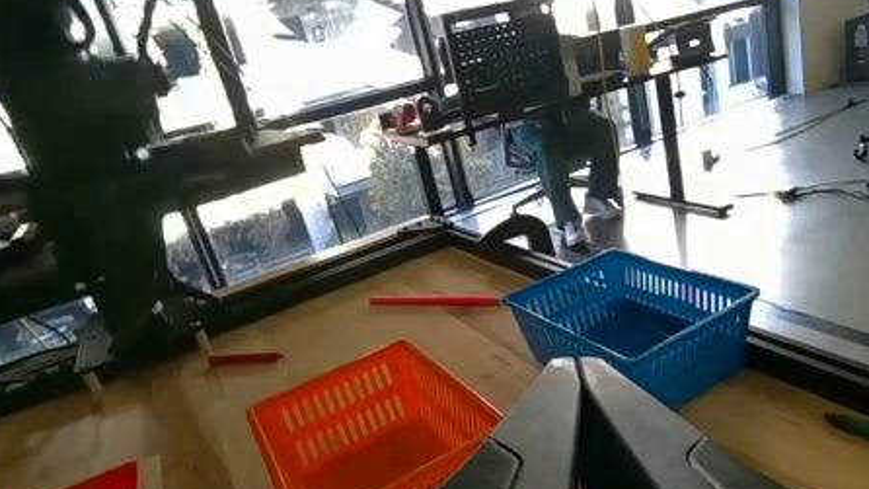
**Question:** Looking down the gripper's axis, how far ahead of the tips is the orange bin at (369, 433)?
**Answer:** 27.3 centimetres.

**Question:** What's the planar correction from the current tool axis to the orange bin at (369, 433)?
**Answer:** 11.8 centimetres left; 19.8 centimetres down.

